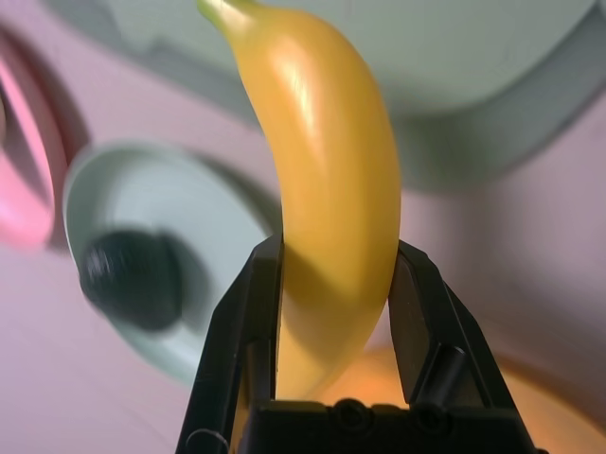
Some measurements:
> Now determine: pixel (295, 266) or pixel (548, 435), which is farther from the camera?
pixel (548, 435)
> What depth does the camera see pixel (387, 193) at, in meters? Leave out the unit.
0.096
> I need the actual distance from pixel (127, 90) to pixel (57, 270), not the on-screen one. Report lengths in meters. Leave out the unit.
0.223
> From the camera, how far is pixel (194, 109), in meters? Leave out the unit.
0.218
